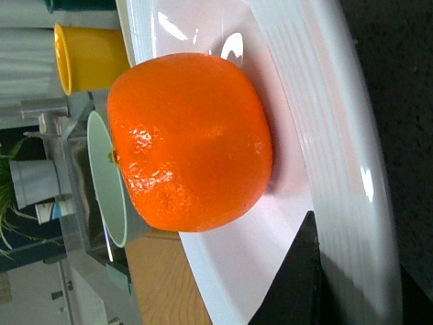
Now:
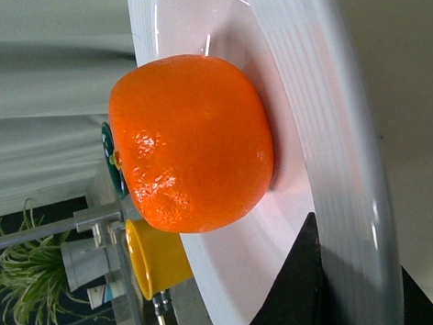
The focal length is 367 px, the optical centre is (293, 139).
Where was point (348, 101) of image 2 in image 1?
moved
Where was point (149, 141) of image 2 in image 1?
moved
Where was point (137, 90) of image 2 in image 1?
moved
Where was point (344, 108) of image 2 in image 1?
moved
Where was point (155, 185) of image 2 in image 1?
moved
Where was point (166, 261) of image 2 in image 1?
[85, 49]
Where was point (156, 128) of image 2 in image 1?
moved
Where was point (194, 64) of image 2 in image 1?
moved
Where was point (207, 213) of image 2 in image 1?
moved
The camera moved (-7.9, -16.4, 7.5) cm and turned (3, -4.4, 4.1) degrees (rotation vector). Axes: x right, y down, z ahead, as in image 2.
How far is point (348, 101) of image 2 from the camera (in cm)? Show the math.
Same point in image 1: it moved, so can't triangulate
Estimated depth ≈ 5.5 cm
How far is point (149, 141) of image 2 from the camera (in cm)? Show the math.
Same point in image 1: it moved, so can't triangulate
Estimated depth ≈ 12.3 cm
